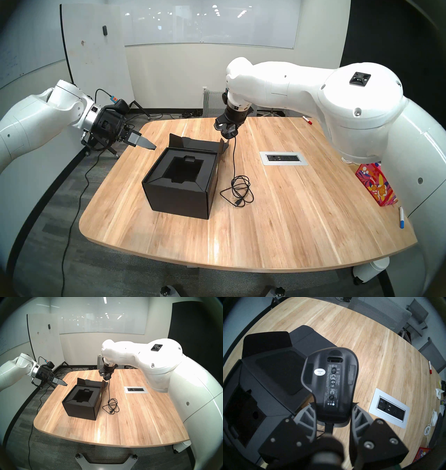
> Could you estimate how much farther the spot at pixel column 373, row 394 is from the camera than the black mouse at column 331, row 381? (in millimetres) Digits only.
269
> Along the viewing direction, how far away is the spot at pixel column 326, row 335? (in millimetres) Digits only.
422
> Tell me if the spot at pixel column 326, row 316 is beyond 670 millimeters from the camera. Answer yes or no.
No.
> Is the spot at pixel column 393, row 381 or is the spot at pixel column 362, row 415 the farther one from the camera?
spot at pixel column 393, row 381
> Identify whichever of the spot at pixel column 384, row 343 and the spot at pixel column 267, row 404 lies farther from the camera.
spot at pixel column 384, row 343
